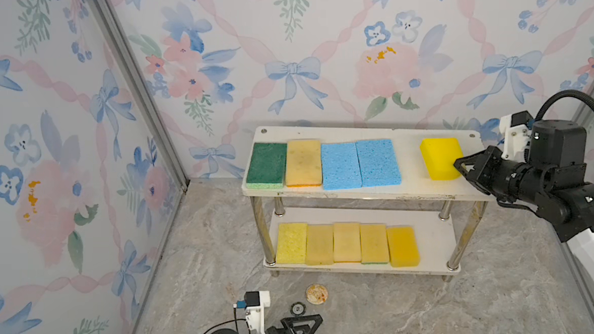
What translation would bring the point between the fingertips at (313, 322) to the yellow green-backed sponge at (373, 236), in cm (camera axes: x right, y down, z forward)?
13.8, -16.1, 23.5
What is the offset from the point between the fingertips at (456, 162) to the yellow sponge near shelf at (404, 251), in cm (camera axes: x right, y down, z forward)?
-6.0, 18.9, 24.2
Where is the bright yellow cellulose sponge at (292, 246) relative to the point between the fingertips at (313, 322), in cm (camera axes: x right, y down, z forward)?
-7.1, -13.5, 22.2
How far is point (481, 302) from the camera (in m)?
0.970
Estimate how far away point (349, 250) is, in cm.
96.3
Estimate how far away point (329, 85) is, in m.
1.016
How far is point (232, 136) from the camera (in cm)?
113.9
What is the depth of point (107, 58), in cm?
88.3
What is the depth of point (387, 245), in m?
0.972
